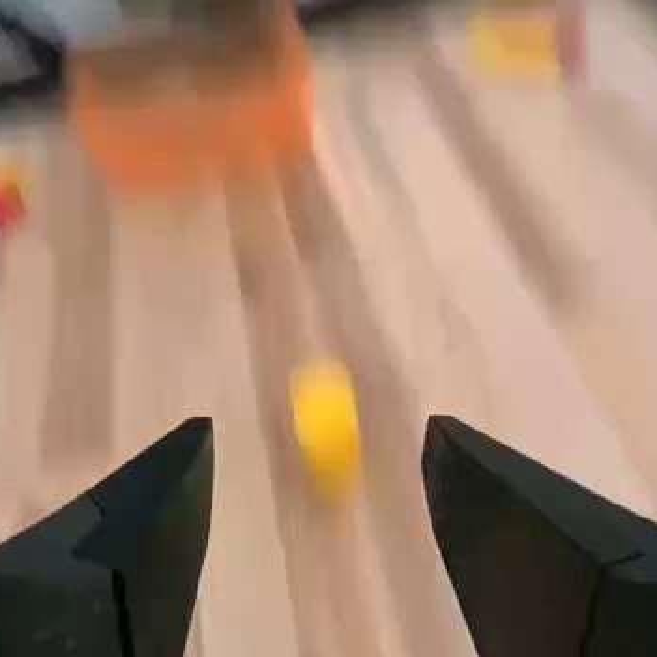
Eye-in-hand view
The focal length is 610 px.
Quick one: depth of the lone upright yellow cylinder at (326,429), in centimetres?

28 cm.

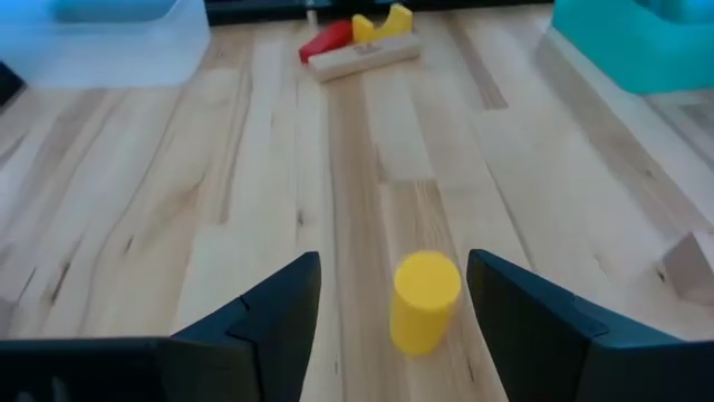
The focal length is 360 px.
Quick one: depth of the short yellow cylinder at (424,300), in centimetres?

15 cm.

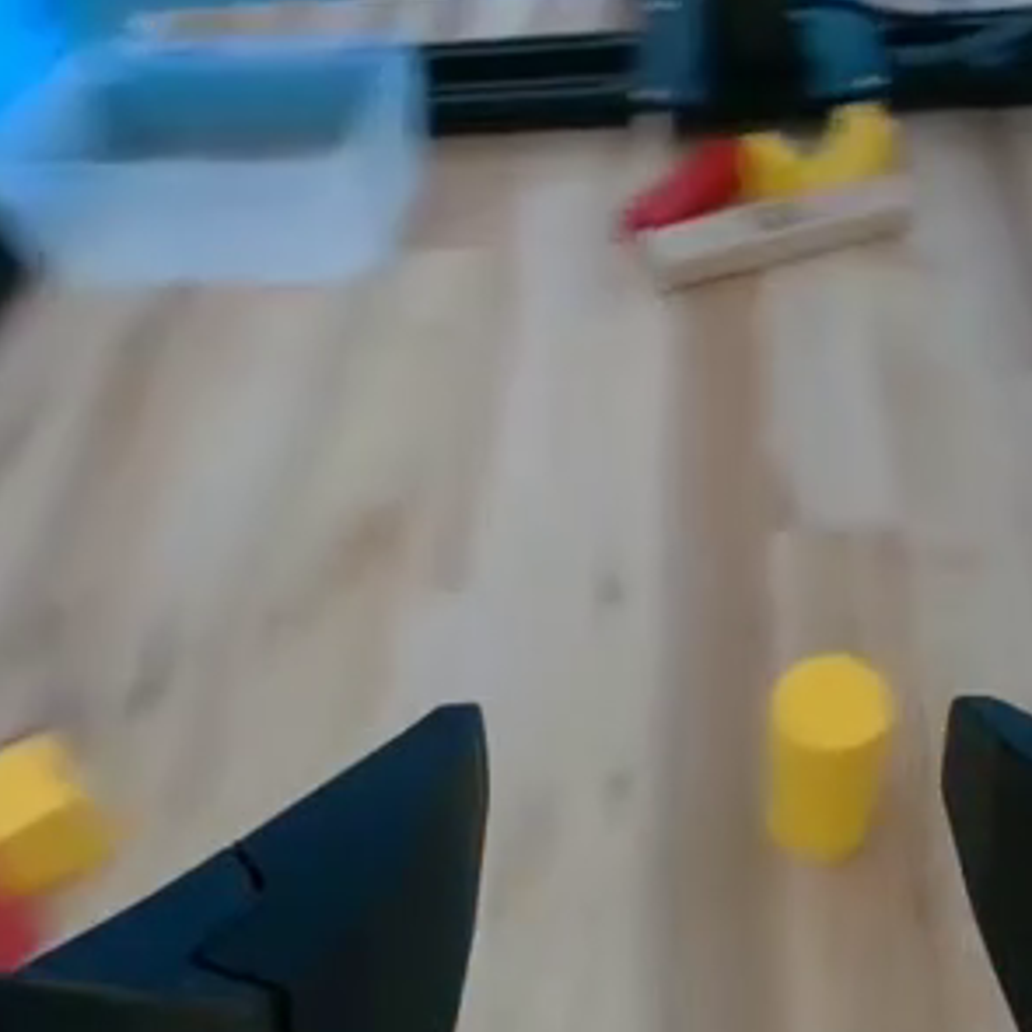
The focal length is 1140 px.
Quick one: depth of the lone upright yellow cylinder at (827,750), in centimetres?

28 cm.

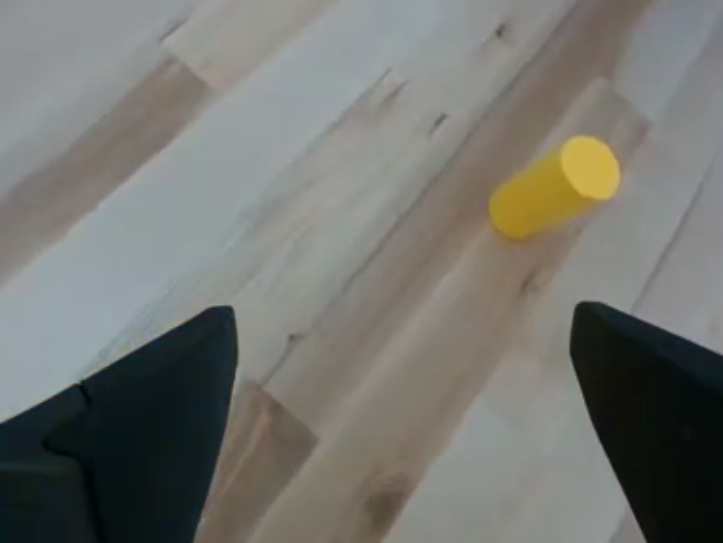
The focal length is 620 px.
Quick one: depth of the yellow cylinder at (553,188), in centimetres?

26 cm.

